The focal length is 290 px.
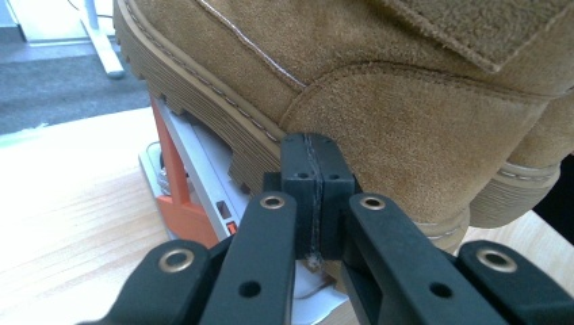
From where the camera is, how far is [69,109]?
1.102 metres

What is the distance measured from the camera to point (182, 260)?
0.061m

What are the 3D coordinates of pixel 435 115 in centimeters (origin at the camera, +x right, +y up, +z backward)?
(5.7, 1.8, -11.1)

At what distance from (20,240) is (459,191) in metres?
0.339

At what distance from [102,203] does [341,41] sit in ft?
0.958

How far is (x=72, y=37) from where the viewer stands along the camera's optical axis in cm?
133.4

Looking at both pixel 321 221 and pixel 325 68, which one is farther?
pixel 325 68

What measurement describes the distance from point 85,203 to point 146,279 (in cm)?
29.5

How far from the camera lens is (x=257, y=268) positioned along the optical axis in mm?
55

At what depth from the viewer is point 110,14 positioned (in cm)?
153.4

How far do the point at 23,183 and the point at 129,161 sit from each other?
95mm

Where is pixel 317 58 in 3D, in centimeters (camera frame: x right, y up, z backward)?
(1.3, 4.2, -11.8)

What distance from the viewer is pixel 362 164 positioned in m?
0.121

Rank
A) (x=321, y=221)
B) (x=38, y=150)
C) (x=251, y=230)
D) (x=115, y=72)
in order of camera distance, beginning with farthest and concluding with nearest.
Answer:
(x=115, y=72) > (x=38, y=150) > (x=321, y=221) > (x=251, y=230)

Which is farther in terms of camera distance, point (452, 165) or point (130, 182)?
point (130, 182)

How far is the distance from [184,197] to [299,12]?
0.507 feet

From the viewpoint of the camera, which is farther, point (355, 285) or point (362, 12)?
point (362, 12)

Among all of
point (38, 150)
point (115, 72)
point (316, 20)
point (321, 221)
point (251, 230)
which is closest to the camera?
point (251, 230)

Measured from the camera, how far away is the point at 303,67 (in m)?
0.122

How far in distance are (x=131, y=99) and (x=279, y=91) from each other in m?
1.285

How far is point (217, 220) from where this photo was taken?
13.5cm

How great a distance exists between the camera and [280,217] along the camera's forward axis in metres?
0.070

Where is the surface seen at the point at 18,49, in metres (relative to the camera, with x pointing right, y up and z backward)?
(-1.098, 0.462, -1.197)
